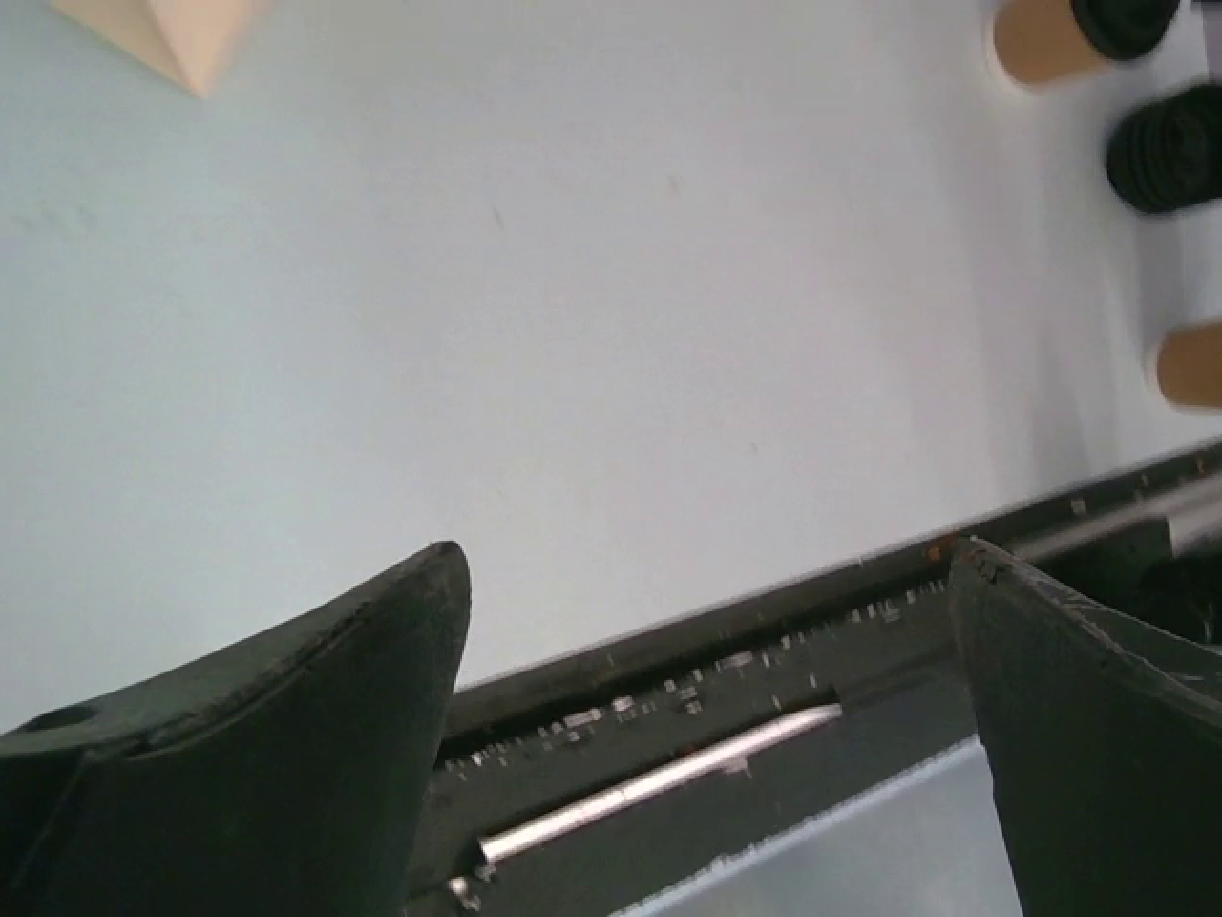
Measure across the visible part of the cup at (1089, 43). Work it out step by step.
Actual size: about 10.8 cm
Edges: (990, 43), (1159, 43)
Apparent size = 1159 - 990 = 169 px
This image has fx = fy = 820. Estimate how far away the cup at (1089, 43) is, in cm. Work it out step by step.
Depth = focal length * actual size / apparent size = 820 * 10.8 / 169 = 52.4 cm
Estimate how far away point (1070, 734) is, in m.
0.099
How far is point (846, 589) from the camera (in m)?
0.540
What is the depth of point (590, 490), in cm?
45.7
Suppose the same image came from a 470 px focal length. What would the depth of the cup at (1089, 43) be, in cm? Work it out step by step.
Depth = focal length * actual size / apparent size = 470 * 10.8 / 169 = 30.0 cm
